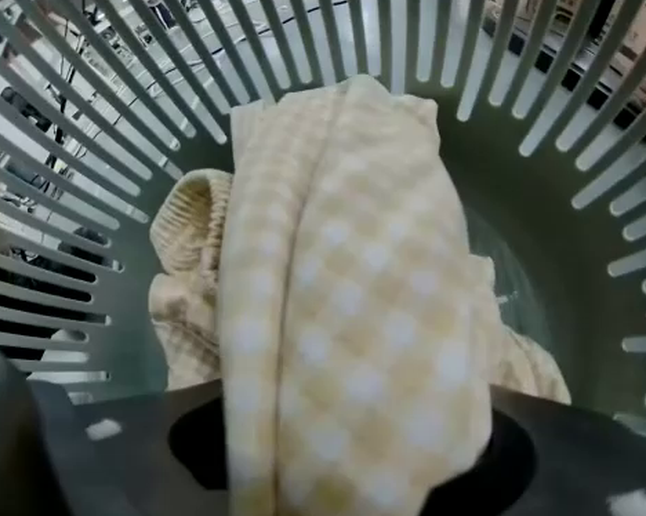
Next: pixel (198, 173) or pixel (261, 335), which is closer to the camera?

The closer one is pixel (261, 335).

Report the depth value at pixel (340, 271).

The camera is 2.7 inches from pixel (340, 271).

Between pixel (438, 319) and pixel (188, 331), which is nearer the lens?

Pixel (438, 319) is nearer.

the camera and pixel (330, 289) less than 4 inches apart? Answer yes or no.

Yes.

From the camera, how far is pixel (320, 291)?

It's 2.7 inches away.

